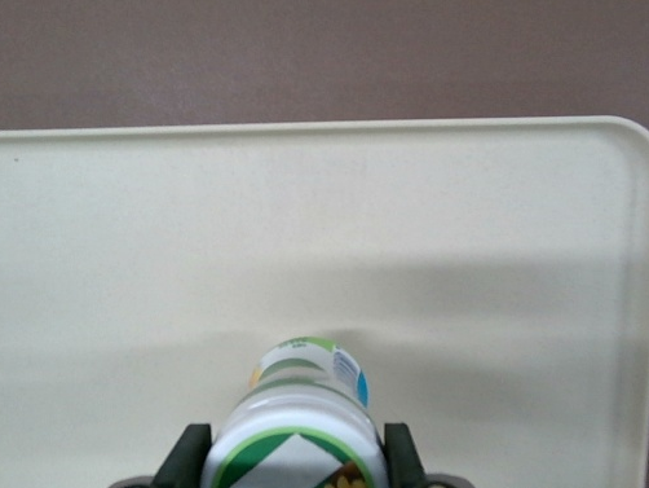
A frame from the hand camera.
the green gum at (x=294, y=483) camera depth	0.13 metres.
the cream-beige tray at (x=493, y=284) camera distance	0.26 metres.
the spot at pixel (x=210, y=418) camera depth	0.27 metres.
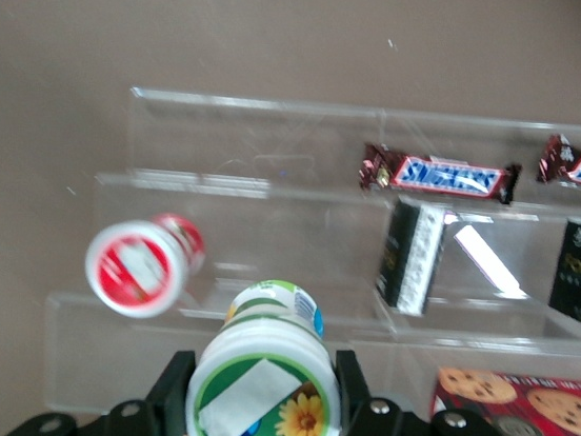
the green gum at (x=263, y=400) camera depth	0.13 metres.
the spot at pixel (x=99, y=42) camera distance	0.39 metres.
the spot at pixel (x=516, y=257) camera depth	0.41 metres.
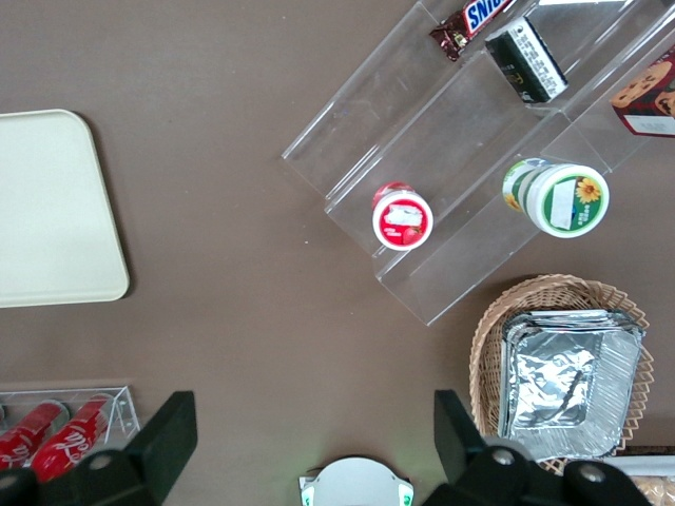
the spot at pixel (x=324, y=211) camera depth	0.55 metres.
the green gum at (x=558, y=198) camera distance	0.30 metres.
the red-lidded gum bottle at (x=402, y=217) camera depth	0.37 metres.
